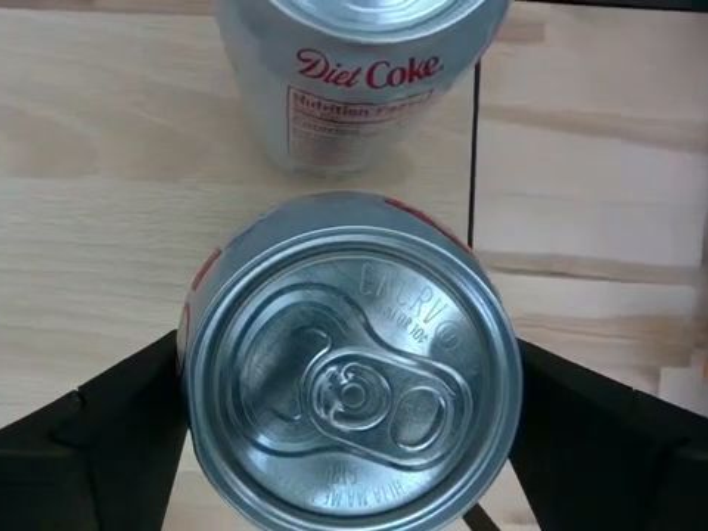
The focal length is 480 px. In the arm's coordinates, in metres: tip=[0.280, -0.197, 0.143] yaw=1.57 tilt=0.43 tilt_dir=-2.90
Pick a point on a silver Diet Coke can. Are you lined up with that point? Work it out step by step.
Silver Diet Coke can: pixel (351, 368)
Going straight down, the gripper lands at: (339, 353)
Offset right in the picture ≈ 0.002 m
Offset up in the picture ≈ 0.001 m
Picture right, in the arm's axes = (cos(yaw), sin(yaw)) = (cos(1.57), sin(1.57)) = (0.001, 1.000)
Picture up, in the arm's axes = (-sin(yaw), cos(yaw)) = (-1.000, 0.001)
Move = offset right × picture right + offset up × picture up = 0.002 × (0.001, 1.000) + 0.001 × (-1.000, 0.001) = (-0.001, 0.002) m
New position = tip + move = (0.280, -0.197) + (-0.001, 0.002) = (0.279, -0.195) m
Distance to move = √((-0.001)² + 0.002²) = 0.002 m
Lined up (within 0.02 m)? 0.002 < 0.02, so yes
